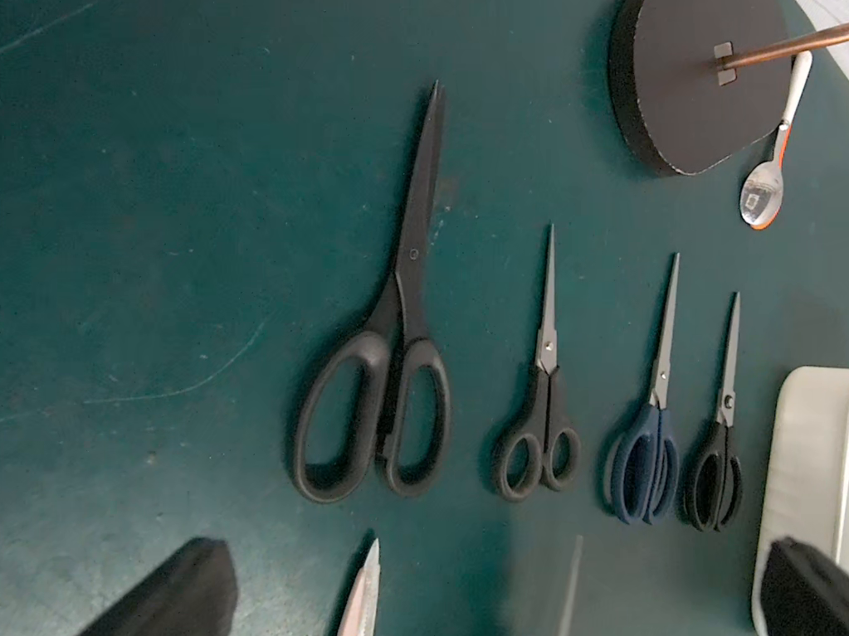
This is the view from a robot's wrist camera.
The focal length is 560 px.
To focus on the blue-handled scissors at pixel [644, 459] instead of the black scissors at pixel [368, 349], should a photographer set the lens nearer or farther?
farther
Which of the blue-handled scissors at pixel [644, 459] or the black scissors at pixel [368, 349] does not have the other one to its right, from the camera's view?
the blue-handled scissors
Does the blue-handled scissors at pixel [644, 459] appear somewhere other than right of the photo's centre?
no
